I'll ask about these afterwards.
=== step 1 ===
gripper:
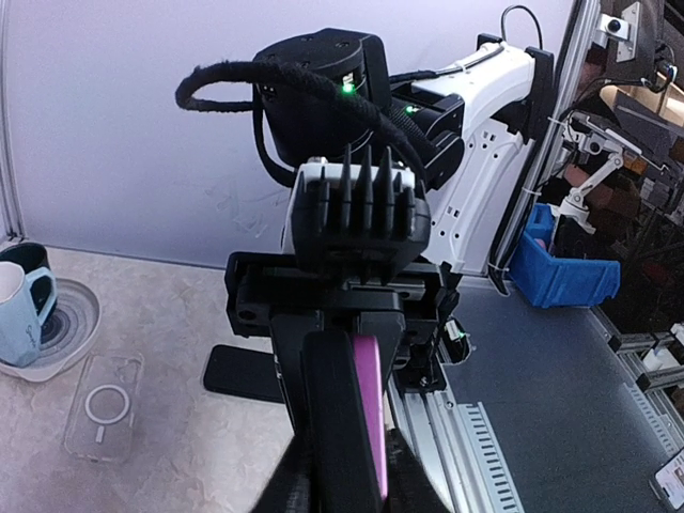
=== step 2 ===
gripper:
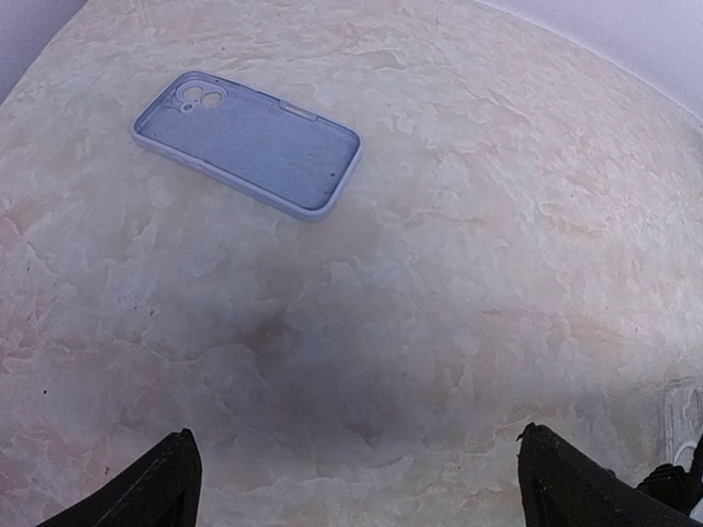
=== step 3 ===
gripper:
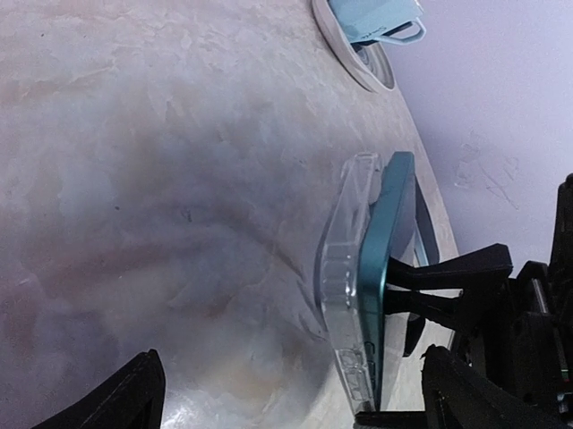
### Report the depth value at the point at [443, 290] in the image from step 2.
9.0 in

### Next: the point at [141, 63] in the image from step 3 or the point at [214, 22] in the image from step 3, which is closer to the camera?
the point at [141, 63] in the image from step 3

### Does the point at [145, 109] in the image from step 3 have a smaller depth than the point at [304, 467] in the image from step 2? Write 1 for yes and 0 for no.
1

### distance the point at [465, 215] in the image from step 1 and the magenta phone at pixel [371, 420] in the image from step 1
15.3 in

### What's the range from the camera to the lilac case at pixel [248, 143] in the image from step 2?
9.4 in

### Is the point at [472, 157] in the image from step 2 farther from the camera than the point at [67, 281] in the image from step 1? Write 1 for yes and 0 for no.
0

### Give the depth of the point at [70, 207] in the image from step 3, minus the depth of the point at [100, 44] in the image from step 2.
-6.1 in

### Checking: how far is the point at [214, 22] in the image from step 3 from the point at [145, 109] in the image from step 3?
4.2 in

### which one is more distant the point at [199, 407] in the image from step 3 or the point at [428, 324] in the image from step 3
the point at [428, 324] in the image from step 3

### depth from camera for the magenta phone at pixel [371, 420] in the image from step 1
3.3 in

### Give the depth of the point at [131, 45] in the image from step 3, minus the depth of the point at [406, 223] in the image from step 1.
0.8 in

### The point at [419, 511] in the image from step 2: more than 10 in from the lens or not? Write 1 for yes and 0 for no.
0

